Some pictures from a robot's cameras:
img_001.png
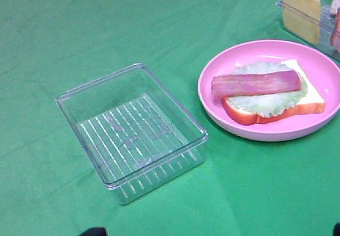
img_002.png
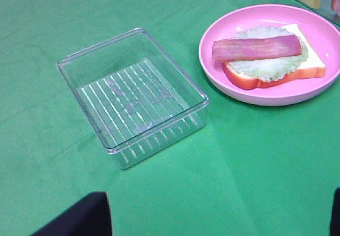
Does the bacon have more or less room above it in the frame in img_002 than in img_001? Less.
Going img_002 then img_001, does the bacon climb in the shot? No.
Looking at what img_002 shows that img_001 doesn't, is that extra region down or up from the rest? Down.
